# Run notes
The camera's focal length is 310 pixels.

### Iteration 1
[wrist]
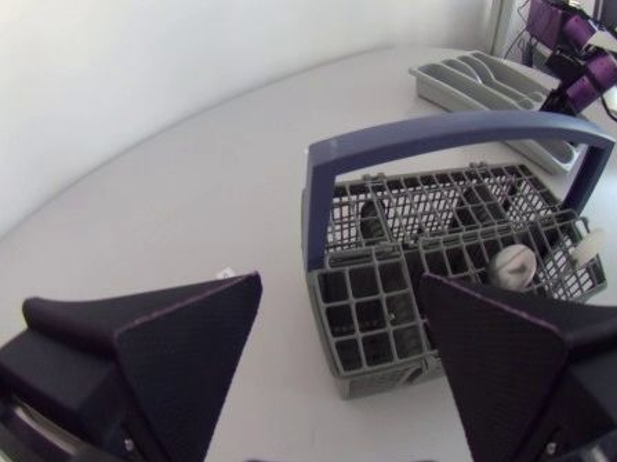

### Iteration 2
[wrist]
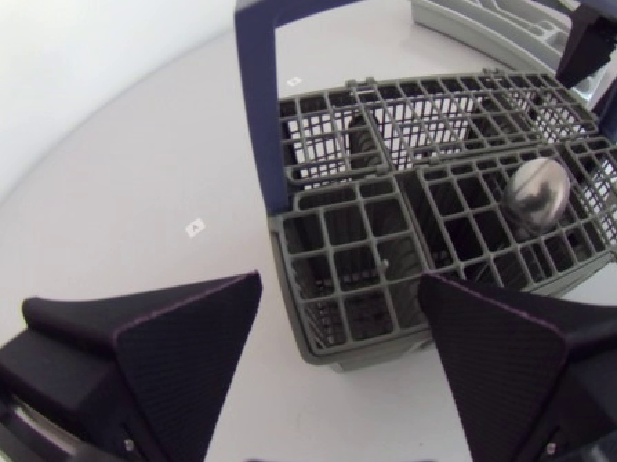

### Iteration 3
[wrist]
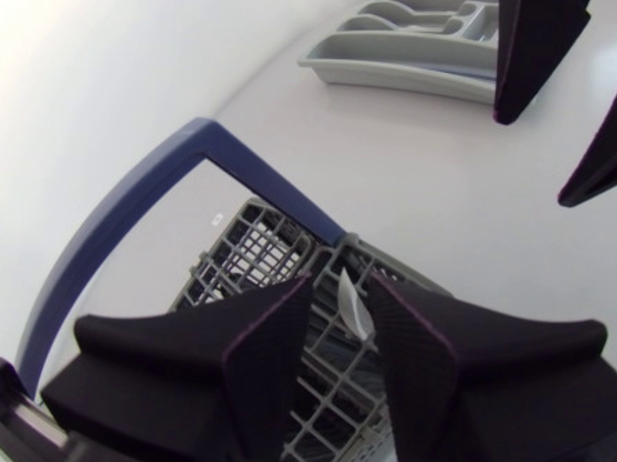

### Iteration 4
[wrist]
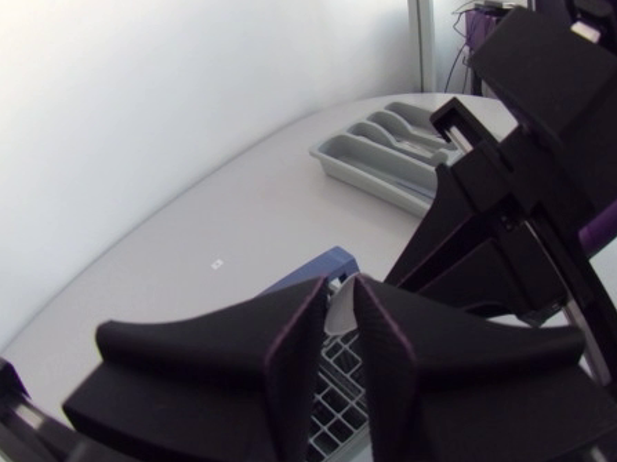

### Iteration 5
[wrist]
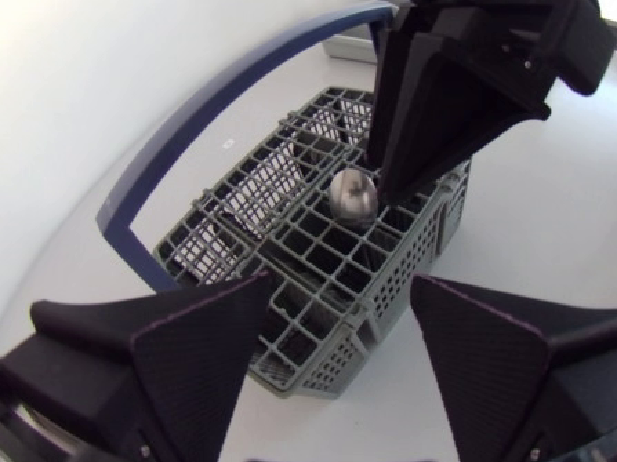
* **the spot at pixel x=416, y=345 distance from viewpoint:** 23.9 centimetres
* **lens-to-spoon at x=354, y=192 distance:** 17.0 centimetres
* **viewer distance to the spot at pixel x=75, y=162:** 50.3 centimetres
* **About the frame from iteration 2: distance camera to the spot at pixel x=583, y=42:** 14.7 centimetres
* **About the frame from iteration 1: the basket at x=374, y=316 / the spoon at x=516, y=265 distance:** 9.5 centimetres
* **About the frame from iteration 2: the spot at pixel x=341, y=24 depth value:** 46.6 centimetres
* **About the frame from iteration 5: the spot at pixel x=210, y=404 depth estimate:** 6.1 centimetres
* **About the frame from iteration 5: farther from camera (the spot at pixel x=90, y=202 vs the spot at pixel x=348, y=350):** the spot at pixel x=90, y=202
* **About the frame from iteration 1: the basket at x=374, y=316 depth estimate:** 18.0 centimetres
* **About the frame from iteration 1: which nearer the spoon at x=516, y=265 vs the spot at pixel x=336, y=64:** the spoon at x=516, y=265
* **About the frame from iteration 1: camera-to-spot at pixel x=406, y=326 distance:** 16.5 centimetres
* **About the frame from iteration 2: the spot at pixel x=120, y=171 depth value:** 34.5 centimetres
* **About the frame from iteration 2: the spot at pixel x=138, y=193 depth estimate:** 32.1 centimetres
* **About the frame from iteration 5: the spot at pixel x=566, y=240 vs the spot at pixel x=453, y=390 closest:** the spot at pixel x=453, y=390
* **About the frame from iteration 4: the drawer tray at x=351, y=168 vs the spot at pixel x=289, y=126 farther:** the spot at pixel x=289, y=126
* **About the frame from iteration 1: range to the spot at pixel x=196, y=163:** 47.3 centimetres
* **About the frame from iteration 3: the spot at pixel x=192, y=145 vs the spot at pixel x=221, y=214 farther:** the spot at pixel x=221, y=214
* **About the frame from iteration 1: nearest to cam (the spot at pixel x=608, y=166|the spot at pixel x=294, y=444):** the spot at pixel x=294, y=444
